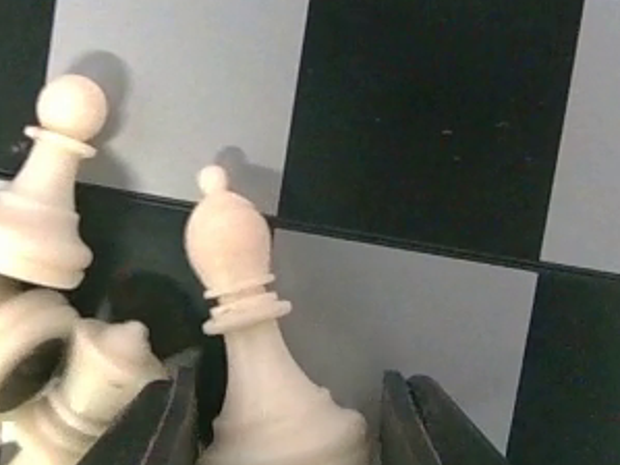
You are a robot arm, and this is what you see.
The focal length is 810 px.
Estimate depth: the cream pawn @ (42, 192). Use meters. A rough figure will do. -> 0.09 m
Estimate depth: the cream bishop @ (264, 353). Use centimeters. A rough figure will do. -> 10 cm
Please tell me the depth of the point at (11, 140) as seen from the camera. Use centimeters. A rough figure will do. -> 10 cm
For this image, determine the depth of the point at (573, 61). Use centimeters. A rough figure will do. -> 9 cm
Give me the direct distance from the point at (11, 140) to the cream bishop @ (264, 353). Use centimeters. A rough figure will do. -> 4 cm
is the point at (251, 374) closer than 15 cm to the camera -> yes
